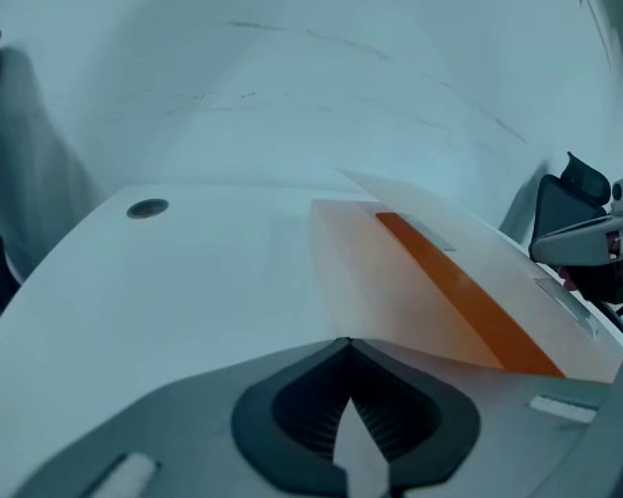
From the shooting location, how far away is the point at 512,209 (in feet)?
2.15

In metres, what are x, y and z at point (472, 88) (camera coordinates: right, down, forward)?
(0.416, -0.440, 0.351)

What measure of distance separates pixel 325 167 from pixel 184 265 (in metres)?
0.34

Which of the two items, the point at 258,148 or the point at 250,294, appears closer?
the point at 250,294

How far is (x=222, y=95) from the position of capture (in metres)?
0.32

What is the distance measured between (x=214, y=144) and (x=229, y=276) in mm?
300

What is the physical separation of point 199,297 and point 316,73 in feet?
1.38

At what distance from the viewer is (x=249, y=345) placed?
0.543ft

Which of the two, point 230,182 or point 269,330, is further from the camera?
point 230,182

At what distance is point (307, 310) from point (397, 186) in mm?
439

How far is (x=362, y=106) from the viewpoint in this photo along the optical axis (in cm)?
37.0

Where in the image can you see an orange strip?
(465, 298)

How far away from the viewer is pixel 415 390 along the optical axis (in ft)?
0.19

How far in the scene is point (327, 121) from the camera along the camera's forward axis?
0.38 meters

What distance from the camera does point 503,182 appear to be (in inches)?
21.81

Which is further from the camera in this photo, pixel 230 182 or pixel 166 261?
pixel 230 182

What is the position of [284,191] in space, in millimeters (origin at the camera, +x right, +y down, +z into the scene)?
(-60, -122, 431)

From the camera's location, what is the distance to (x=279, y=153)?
40.6 centimetres
